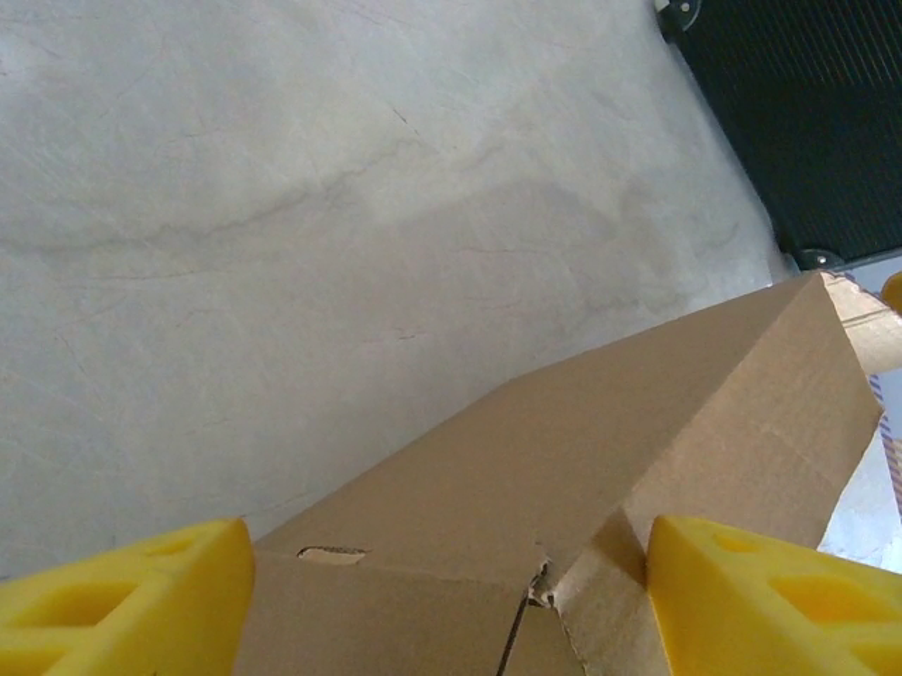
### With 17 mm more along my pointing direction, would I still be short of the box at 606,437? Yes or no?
yes

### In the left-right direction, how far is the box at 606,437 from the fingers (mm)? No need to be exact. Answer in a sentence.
The sideways correction needed to align the end effector with the box at 606,437 is 38 mm to the right.

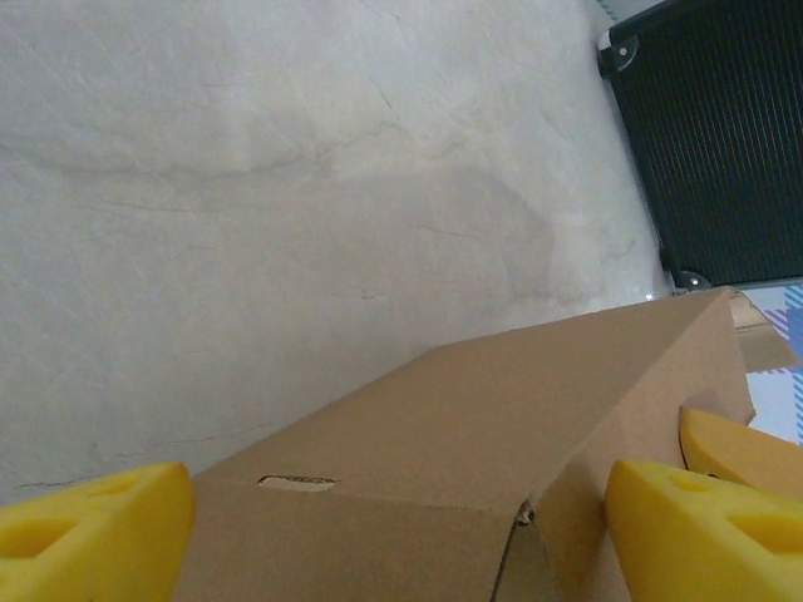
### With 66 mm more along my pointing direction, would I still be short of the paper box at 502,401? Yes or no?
no

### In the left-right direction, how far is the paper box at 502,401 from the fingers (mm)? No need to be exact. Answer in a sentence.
The sideways correction needed to align the end effector with the paper box at 502,401 is 29 mm to the right.

